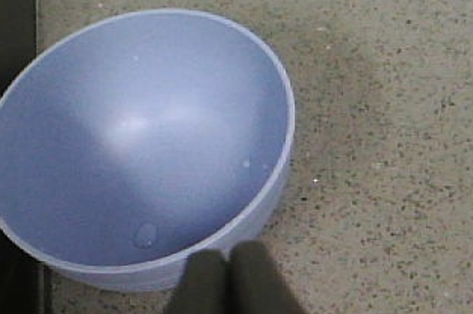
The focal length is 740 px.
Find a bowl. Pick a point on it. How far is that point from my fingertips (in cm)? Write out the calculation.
Where the fingertips would meet: at (235, 301), depth: about 11.7 cm
Bowl: at (136, 153), depth: about 40.6 cm
Forward = object depth - fingertip depth = 40.6 - 11.7 = 28.9 cm
Right of the fingertips: about -5.2 cm
Down from the fingertips: about -0.3 cm
Total distance = sqrt(forward^2 + right^2 + down^2) = sqrt(28.9^2 + (-5.2)^2 + (-0.3)^2) = 29.4 cm
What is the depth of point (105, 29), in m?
0.39
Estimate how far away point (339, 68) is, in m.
0.44
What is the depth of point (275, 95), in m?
0.36
